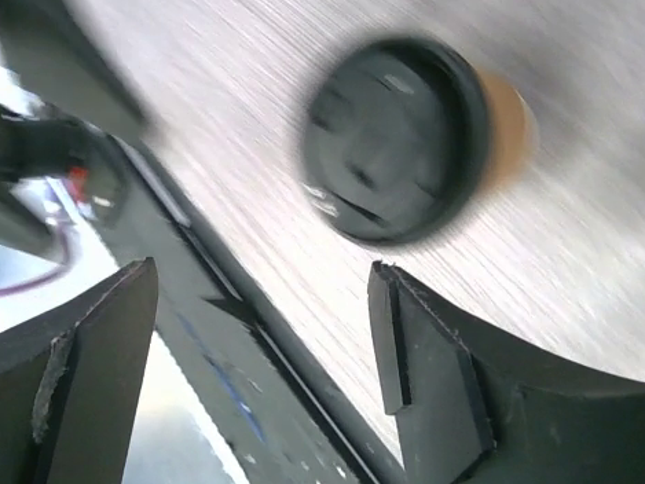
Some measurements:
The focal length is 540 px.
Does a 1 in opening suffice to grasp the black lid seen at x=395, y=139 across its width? nope
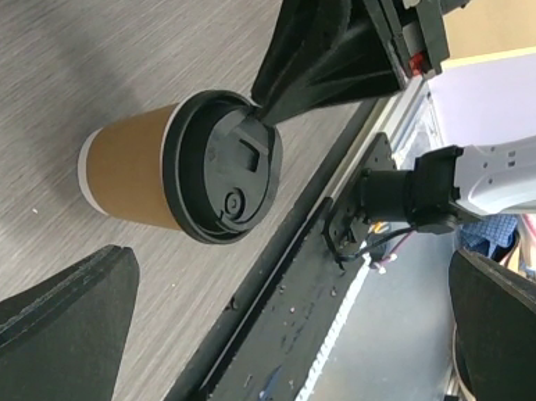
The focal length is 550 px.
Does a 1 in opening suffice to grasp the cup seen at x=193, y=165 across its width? nope
